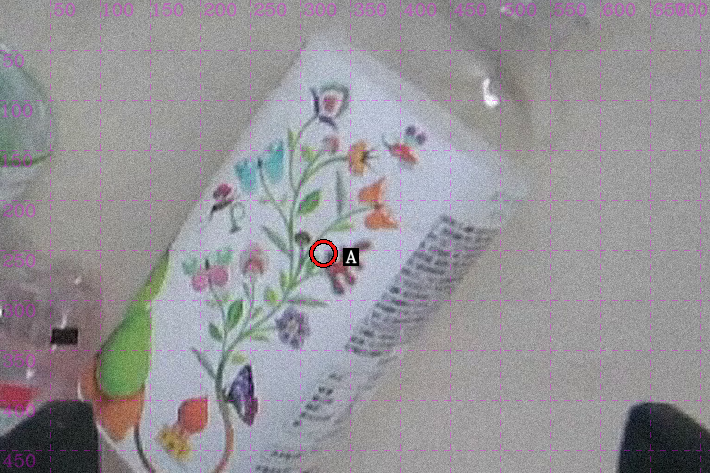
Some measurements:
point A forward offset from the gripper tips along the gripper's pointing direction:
9.0 cm
